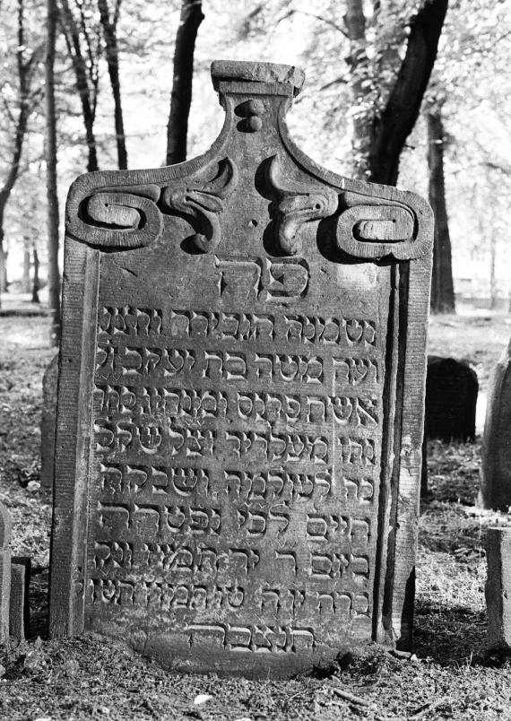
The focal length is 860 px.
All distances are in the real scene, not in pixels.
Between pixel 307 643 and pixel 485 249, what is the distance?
1706 inches

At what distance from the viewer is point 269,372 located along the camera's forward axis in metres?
3.74

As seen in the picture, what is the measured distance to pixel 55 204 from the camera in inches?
504

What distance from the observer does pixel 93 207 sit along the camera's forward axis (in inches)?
146

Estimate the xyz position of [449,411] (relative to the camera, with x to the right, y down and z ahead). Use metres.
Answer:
(2.02, 0.53, 8.98)

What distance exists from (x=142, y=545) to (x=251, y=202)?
5.13 ft

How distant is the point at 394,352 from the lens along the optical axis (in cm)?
375

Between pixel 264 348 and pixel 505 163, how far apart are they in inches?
852

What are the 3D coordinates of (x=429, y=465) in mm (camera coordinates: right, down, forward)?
(1635, 988, 8094)

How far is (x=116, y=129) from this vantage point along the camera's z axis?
16.5 meters

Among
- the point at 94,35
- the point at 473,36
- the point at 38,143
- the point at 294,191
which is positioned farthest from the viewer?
the point at 38,143

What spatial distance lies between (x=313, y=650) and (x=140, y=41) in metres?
14.7

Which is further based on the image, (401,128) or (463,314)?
(463,314)

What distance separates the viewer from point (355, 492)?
3.77 meters

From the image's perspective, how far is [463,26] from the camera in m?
14.4

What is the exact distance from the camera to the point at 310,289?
12.3 ft

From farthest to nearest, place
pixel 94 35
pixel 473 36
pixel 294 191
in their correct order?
pixel 94 35 > pixel 473 36 > pixel 294 191

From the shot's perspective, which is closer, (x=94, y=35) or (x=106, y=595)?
(x=106, y=595)

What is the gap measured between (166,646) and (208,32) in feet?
56.5

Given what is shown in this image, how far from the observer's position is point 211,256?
12.3 feet

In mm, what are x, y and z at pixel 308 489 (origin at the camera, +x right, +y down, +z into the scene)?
(233, 561, 3762)

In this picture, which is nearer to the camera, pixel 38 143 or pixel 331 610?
pixel 331 610

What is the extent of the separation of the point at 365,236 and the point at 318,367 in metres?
0.60
